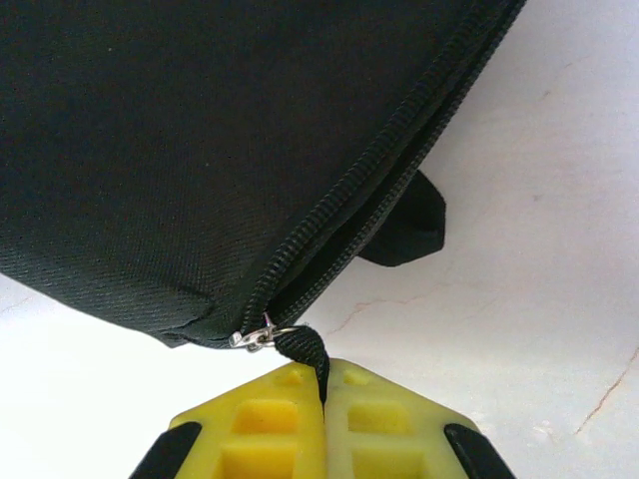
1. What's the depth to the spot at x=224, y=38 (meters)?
approximately 0.130 m
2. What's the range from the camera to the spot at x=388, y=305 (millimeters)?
approximately 179 mm
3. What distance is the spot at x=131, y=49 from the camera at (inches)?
approximately 5.5 in
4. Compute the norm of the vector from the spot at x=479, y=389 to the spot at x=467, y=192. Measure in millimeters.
approximately 87 mm
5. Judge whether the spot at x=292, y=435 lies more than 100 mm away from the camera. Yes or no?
no
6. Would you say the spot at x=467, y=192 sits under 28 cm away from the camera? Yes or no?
yes
